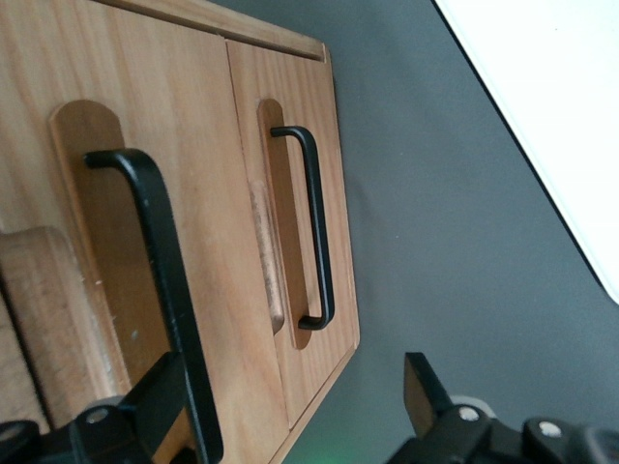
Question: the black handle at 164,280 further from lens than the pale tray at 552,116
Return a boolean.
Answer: False

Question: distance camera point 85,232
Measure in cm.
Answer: 15.6 cm

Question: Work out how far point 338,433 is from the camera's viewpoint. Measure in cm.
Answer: 53.1 cm

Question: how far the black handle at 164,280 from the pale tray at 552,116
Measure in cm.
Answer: 32.1 cm

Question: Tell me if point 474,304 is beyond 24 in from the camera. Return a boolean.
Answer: False

